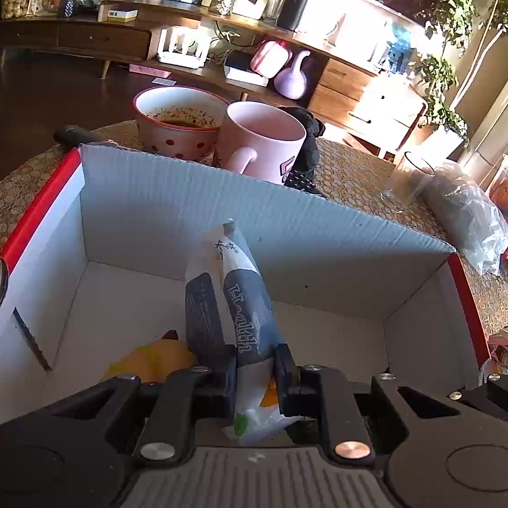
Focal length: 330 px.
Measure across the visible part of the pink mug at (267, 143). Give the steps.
Actual size ~ 7.7 cm
Edges: (219, 129), (299, 152)
Size in the image = sqrt((299 - 219)**2 + (152 - 129)**2) = 83 px
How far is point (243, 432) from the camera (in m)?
0.13
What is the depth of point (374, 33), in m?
1.34
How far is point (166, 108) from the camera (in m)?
0.37
